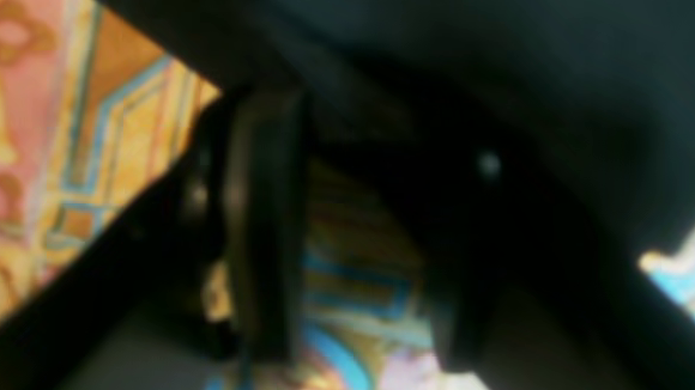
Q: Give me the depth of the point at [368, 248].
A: The estimated depth of the point at [368, 248] from the camera is 12.6 centimetres.
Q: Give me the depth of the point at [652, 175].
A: The estimated depth of the point at [652, 175] from the camera is 10.7 centimetres.
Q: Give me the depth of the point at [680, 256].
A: The estimated depth of the point at [680, 256] from the camera is 11.3 centimetres.
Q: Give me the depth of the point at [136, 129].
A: The estimated depth of the point at [136, 129] from the camera is 12.8 centimetres.
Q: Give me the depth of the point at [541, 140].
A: The estimated depth of the point at [541, 140] from the camera is 10.9 centimetres.
